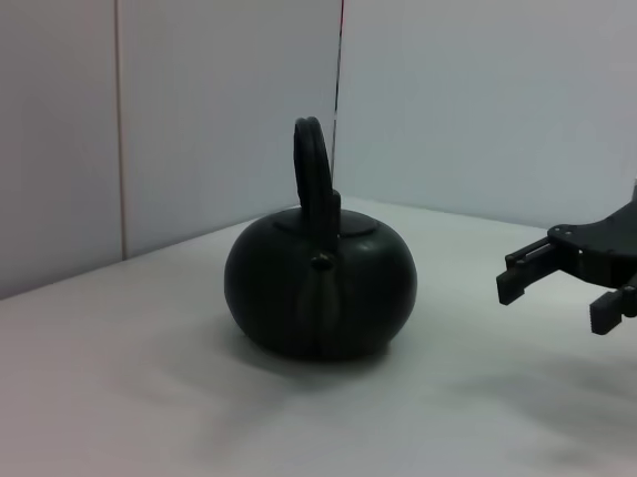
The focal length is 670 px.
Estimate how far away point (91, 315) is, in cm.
50.2
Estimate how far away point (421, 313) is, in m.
0.545
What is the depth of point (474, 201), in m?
0.873
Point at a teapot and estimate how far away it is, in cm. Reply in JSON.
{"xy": [322, 276], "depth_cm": 40.6}
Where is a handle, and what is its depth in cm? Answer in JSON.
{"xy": [319, 199], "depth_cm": 40.6}
